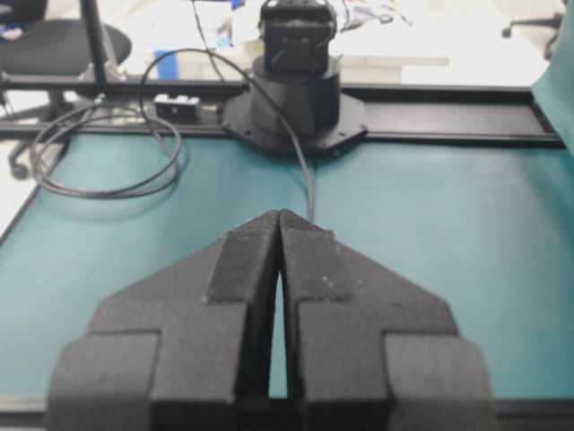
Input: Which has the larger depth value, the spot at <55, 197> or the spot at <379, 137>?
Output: spot at <379, 137>
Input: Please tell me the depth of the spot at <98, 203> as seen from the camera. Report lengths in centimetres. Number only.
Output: 53
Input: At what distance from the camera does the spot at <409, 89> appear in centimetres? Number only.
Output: 68
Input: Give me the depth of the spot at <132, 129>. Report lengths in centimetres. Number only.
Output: 63
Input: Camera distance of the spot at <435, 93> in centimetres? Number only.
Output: 68
